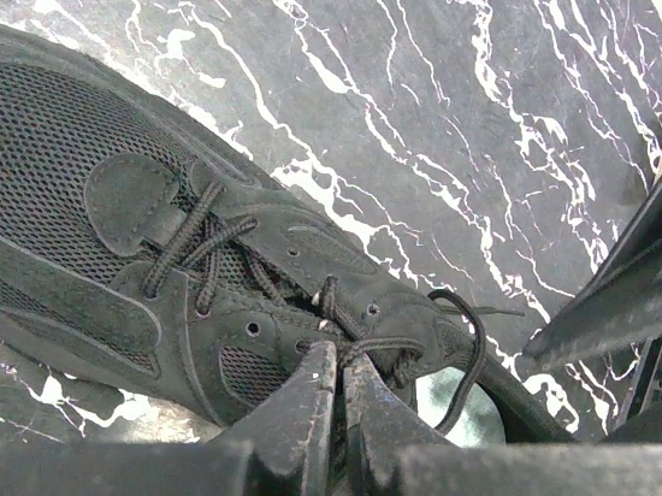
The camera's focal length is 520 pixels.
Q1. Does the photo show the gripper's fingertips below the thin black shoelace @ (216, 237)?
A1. Yes.

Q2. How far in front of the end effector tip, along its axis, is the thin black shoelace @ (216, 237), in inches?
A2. Looks like 1.1in.

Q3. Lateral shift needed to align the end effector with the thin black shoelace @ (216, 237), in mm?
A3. Should be 36mm left.

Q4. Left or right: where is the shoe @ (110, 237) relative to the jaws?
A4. Left, judging by the image.

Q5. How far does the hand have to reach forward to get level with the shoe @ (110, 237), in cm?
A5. 1.9cm from the fingertips.

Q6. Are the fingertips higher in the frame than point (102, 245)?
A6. No.

